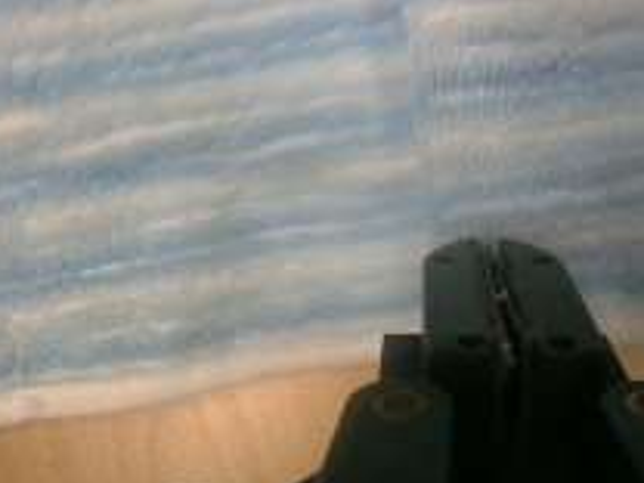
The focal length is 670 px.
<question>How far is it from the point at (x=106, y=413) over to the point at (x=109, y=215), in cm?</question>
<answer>4.1</answer>
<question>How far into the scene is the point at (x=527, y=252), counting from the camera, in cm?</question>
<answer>10.3</answer>
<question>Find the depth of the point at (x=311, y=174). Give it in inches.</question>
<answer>5.3</answer>
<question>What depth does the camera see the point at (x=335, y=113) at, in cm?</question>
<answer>13.4</answer>
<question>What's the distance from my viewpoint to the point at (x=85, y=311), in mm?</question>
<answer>145</answer>
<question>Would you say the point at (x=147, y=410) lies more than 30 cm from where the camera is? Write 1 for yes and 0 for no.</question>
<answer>0</answer>
